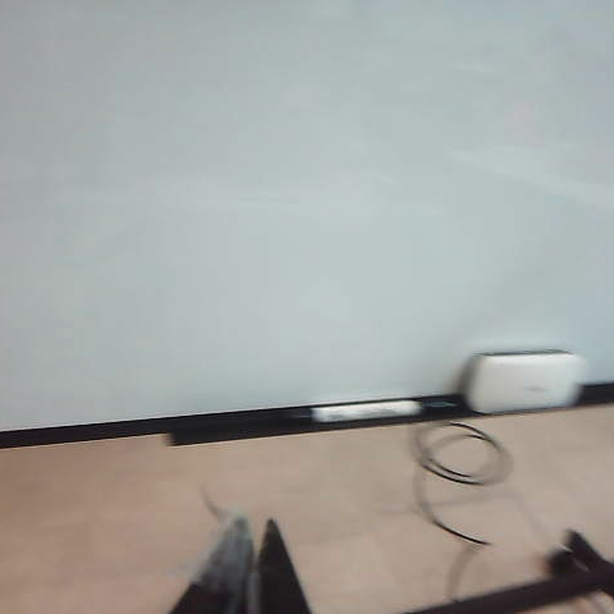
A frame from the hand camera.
1. The white rounded eraser at pixel (523, 381): how wide?
a: 0.060 m b: 0.028 m
a
2. So how far is the white barcode-labelled pen at pixel (366, 411) from the white rounded eraser at pixel (523, 381)?
a: 0.167 m b: 0.106 m c: 0.068 m
a
3. How far does the dark frame bar at pixel (606, 576) lie from the point of view of this shot?
a: 1.800 m b: 0.865 m
b
4. Compute the real length of the white rounded eraser at pixel (523, 381).
a: 0.132 m b: 0.083 m
a
5. If I'm looking through this camera, how far away is the white rounded eraser at pixel (523, 381)?
a: 0.409 m b: 0.594 m
b
